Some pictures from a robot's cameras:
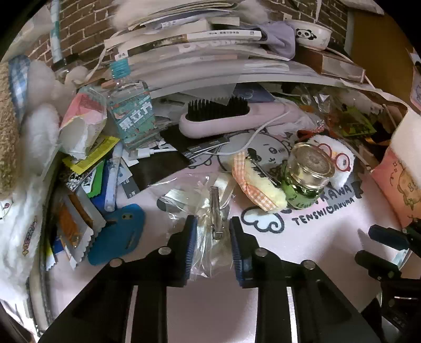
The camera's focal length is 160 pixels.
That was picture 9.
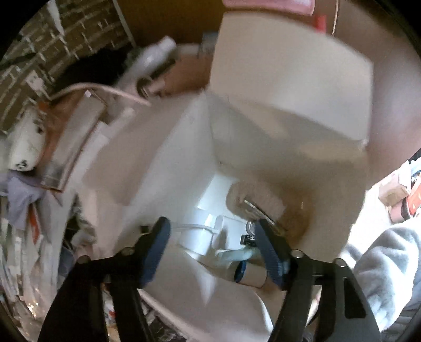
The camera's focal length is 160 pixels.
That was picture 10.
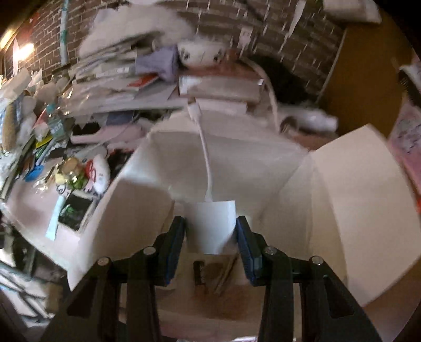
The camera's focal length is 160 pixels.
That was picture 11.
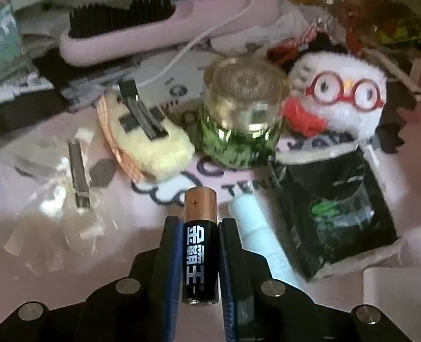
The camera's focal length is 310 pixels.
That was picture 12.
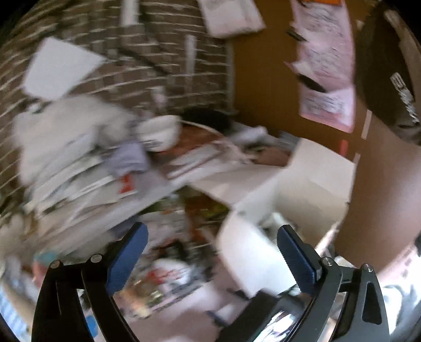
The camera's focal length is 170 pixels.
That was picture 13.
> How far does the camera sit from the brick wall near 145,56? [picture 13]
Approximately 469 mm.
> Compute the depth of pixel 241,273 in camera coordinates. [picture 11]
Close to 174 mm.
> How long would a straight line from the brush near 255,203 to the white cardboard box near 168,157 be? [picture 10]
Roughly 129 mm.
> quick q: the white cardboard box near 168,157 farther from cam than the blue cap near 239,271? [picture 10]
No
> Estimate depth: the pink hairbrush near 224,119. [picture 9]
About 184 mm from the camera.
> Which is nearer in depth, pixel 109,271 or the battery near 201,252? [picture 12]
The closer one is the battery near 201,252.
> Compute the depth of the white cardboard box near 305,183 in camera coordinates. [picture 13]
I'd say 278 mm.
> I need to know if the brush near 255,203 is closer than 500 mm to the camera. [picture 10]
Yes
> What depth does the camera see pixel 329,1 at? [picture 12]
Approximately 281 mm.
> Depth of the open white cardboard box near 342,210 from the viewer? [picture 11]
The camera is 86 mm from the open white cardboard box near 342,210.
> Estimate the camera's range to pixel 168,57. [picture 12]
It's 229 mm away.
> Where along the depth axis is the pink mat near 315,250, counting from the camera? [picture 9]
111 mm.
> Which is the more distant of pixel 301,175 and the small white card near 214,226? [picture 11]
Probably pixel 301,175.
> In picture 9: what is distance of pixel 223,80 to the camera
About 189 mm.
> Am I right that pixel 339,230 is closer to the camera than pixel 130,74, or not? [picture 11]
Yes
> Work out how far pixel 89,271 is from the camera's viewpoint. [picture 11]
51 mm or so.
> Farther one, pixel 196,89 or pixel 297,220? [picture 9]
I'd go with pixel 196,89.
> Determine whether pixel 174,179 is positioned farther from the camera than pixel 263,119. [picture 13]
No
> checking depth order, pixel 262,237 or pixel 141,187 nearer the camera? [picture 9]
Should be pixel 262,237.
